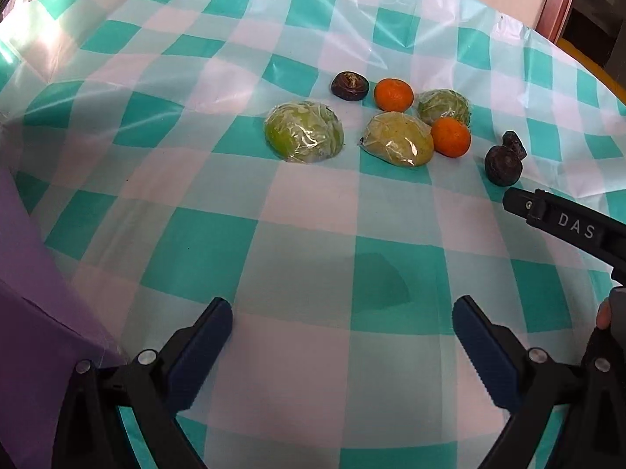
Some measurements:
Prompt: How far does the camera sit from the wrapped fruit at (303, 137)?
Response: 17.7cm.

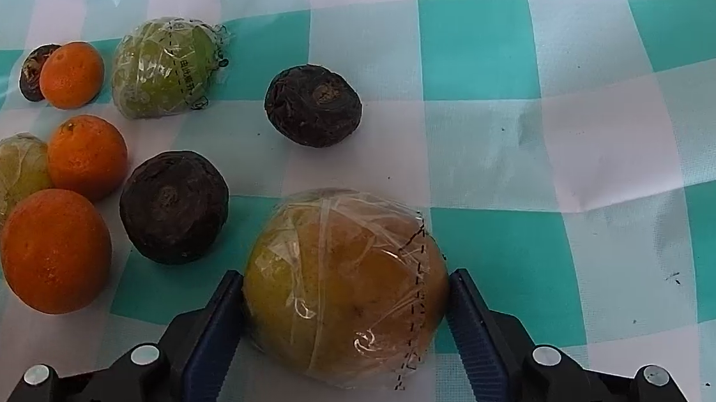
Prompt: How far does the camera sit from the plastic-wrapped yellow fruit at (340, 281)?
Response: 9.6cm.

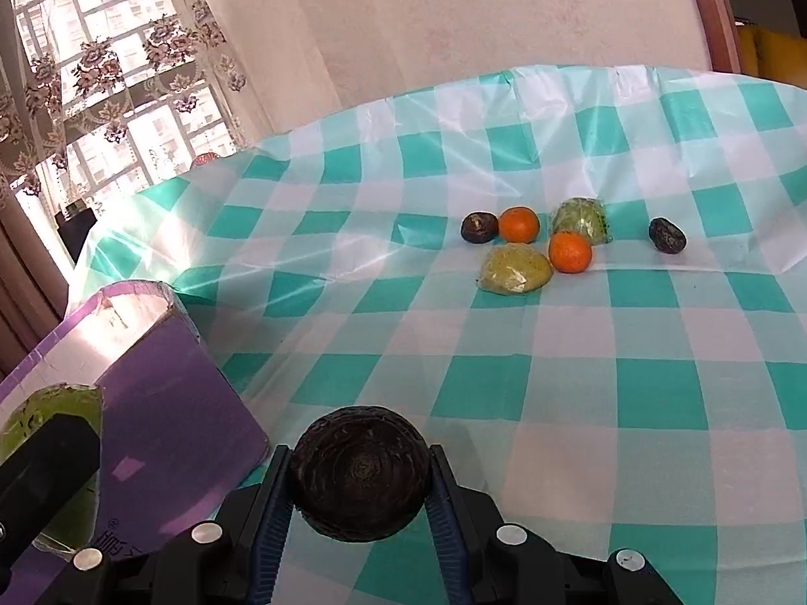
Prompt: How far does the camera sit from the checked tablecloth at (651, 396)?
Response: 18.8cm.

